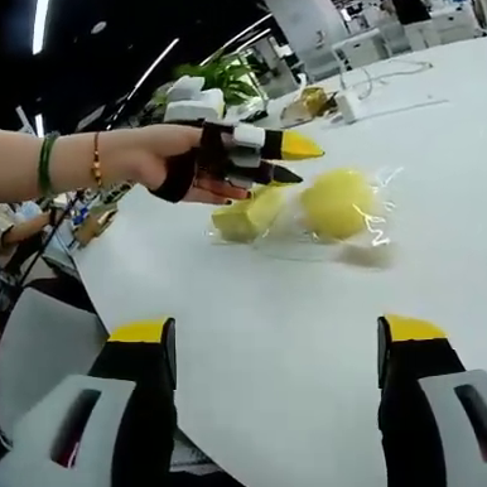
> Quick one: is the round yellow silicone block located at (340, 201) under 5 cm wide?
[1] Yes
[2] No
[2]
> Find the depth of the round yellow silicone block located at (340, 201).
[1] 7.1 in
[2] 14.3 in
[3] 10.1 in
[3]
